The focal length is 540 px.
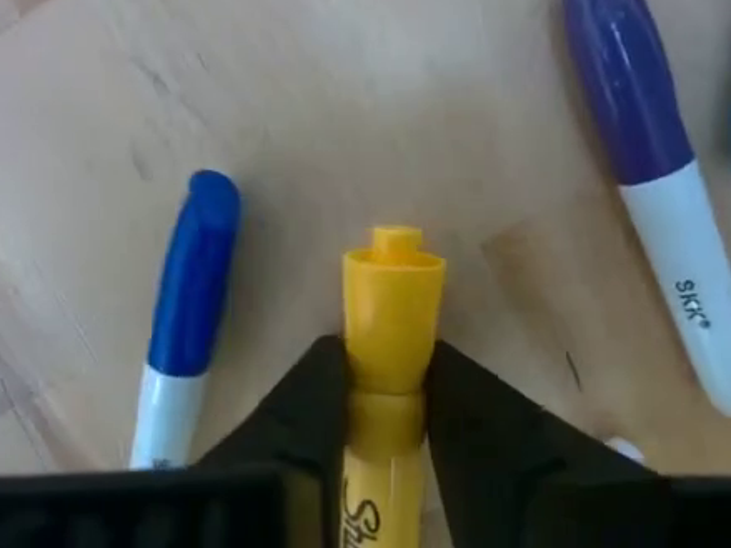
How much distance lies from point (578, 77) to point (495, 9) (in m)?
0.019

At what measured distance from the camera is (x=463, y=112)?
0.330 feet

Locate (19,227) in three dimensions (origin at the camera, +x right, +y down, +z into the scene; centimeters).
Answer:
(-7.2, -1.0, 10.8)

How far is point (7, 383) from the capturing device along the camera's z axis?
0.382 feet

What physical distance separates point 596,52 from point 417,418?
2.74 inches

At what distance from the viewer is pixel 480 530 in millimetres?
74

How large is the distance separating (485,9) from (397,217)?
4.0 centimetres

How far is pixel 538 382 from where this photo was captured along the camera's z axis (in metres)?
0.112

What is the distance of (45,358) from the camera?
0.115 metres

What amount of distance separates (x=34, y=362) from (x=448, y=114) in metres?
0.102

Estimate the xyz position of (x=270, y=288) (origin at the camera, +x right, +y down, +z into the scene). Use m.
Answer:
(-0.019, 0.003, 0.109)

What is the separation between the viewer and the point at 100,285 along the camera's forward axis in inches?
4.36

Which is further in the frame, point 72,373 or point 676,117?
point 72,373

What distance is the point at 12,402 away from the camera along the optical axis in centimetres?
11.7

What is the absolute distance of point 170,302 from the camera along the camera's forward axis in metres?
0.095

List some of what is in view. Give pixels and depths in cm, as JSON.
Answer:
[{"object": "yellow marker", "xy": [392, 300], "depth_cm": 8.9}]
